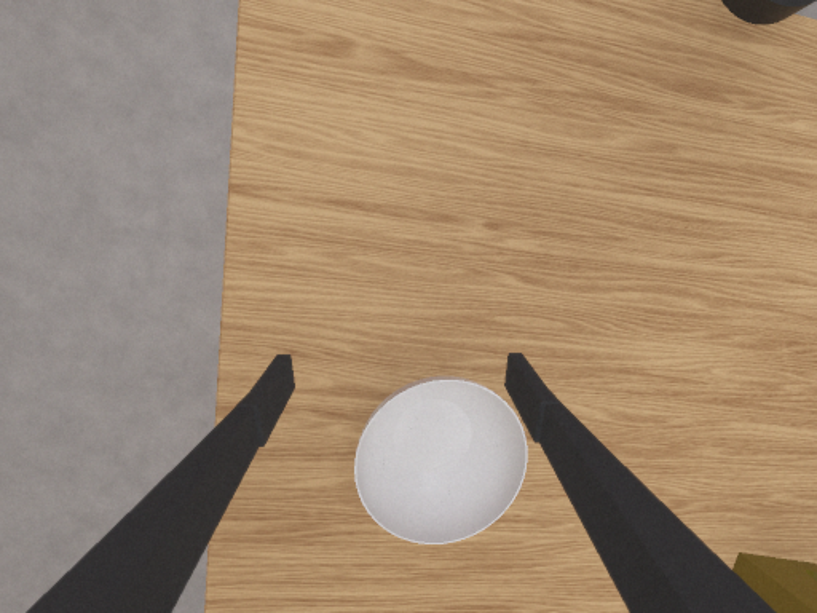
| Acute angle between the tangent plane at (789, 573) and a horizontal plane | 90° |
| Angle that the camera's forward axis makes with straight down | 10° |
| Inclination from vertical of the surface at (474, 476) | 52° |
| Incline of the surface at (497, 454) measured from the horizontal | 46° |
